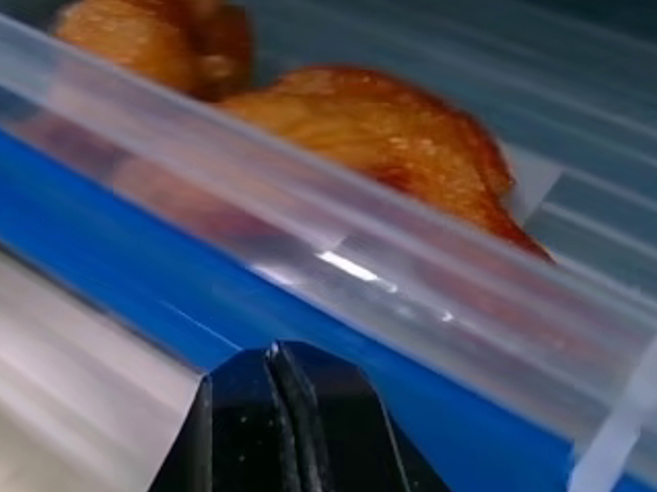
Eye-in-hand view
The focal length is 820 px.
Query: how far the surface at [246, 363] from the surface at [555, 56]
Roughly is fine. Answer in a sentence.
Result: They're about 23 centimetres apart.
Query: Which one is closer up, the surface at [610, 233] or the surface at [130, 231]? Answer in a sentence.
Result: The surface at [130, 231] is the nearer one.
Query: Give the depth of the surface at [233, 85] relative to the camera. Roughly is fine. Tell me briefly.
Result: Estimated at 24 centimetres.
